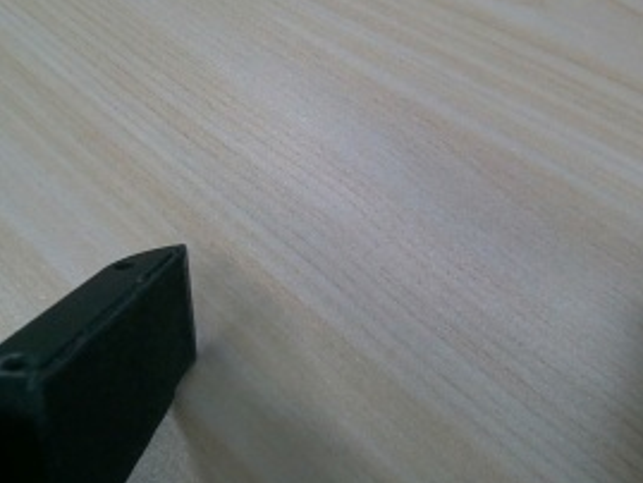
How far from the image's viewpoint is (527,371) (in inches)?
3.70

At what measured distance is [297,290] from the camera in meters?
0.11

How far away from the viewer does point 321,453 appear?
0.305ft

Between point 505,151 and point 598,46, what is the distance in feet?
0.14

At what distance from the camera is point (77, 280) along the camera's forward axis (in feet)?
0.37

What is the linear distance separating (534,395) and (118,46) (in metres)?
0.13

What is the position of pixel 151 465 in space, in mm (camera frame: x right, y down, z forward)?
(-29, 39, 96)

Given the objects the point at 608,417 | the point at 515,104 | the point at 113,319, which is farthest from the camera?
the point at 515,104

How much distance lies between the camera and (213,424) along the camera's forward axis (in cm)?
9.7

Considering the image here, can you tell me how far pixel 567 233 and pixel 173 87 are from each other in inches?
3.93

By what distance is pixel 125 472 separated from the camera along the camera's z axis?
0.227ft

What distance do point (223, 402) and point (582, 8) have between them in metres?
0.13

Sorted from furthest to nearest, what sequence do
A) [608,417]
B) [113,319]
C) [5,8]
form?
[5,8]
[608,417]
[113,319]

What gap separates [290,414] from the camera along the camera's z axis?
9.6 cm

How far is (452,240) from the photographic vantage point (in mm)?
107

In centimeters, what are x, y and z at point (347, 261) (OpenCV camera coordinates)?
(0.6, 0.4, 10.8)

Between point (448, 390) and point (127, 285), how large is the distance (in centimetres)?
5.8

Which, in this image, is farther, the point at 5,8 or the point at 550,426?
the point at 5,8

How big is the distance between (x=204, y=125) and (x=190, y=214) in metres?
0.02

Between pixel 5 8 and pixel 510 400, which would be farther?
pixel 5 8

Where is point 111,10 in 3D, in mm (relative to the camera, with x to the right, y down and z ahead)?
(-57, -63, 148)

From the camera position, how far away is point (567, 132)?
11.5 centimetres

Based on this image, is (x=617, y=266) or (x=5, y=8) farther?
(x=5, y=8)
